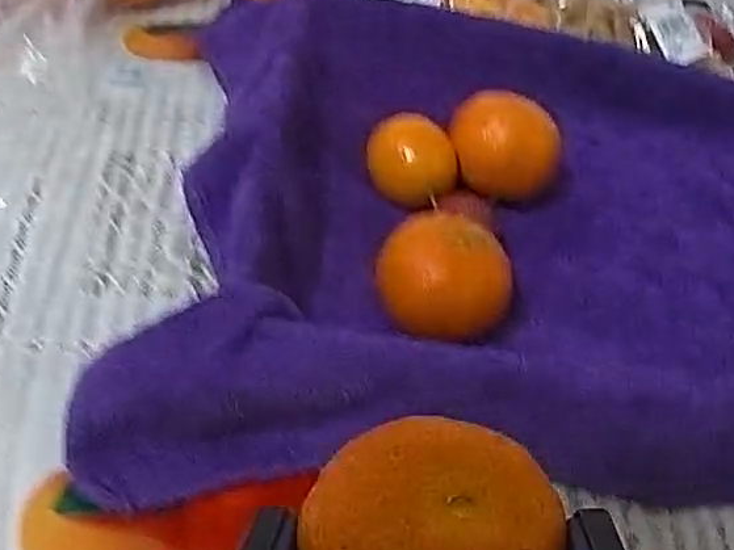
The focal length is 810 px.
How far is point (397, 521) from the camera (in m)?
0.105
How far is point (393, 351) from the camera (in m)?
0.204
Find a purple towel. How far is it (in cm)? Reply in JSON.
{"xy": [724, 310], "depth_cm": 29.7}
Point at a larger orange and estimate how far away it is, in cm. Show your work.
Location: (506, 138)
Edge pixels: (505, 91), (505, 200)
Size in the image = 200 - 91 = 109 px
Physical size ≈ 4.1 cm
Distance from the camera = focal length * physical size / size in the image = 810 * 4.1 / 109 = 30.5 cm
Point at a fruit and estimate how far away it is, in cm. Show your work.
Location: (432, 529)
Edge pixels: (298, 549), (563, 549)
Size in the image = 563 - 298 = 265 px
Physical size ≈ 3.7 cm
Distance from the camera = focal length * physical size / size in the image = 810 * 3.7 / 265 = 11.3 cm
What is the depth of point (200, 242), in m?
0.264
